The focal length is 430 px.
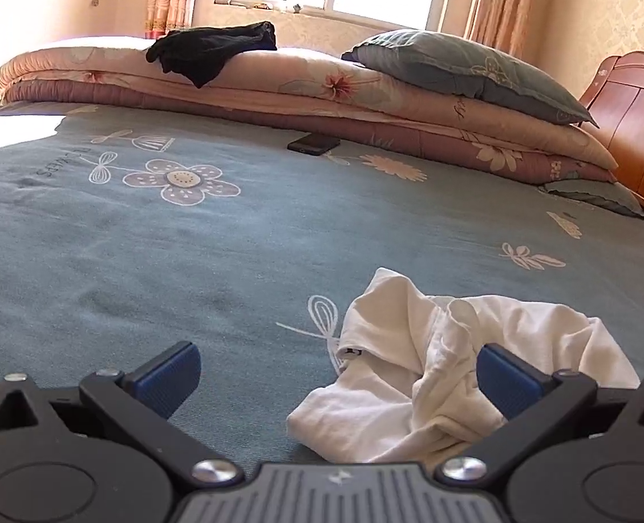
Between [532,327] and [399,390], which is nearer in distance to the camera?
[532,327]

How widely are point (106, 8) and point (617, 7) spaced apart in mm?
2890

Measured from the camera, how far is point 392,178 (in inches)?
32.64

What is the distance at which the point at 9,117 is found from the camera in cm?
77.7

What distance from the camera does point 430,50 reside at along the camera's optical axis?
0.925 meters

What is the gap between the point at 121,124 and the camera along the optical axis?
0.822 meters

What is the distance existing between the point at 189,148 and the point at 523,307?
25.78 inches

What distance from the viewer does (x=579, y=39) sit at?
1791 millimetres

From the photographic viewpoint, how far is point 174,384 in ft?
0.392

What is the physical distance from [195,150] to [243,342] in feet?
1.679

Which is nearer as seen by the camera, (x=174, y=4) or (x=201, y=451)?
(x=201, y=451)

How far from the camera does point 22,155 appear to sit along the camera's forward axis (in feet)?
1.891

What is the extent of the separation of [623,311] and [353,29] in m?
2.377

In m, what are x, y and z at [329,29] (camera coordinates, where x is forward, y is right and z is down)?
(2.328, 0.038, -1.420)

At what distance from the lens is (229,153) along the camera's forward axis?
2.482 ft

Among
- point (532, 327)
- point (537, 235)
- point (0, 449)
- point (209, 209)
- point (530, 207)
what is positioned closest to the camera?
point (0, 449)

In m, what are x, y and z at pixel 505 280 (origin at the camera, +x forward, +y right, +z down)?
(0.525, 0.243, 0.026)

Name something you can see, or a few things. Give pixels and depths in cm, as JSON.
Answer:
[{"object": "crumpled white cotton garment", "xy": [464, 374], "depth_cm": 23.1}, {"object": "black phone", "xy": [314, 144], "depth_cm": 94.6}, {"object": "blue-grey flower-printed bed cover", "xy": [173, 260], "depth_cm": 41.2}]
